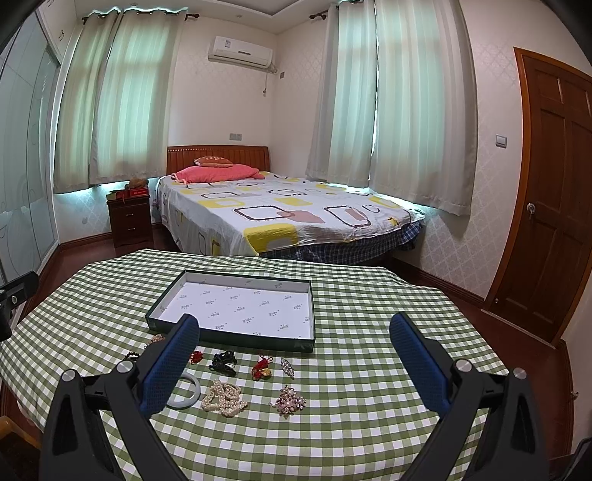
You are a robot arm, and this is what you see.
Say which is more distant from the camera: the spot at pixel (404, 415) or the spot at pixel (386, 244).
the spot at pixel (386, 244)
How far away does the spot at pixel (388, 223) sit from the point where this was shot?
roughly 137 cm
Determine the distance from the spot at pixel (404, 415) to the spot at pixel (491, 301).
roughly 163 cm
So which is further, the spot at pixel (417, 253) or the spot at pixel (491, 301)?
the spot at pixel (417, 253)
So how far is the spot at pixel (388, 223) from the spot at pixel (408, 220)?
roughly 26 cm
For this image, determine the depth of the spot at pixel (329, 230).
roughly 103 cm
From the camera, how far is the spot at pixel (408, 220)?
roughly 151 cm
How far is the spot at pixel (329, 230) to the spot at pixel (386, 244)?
roughly 56 cm
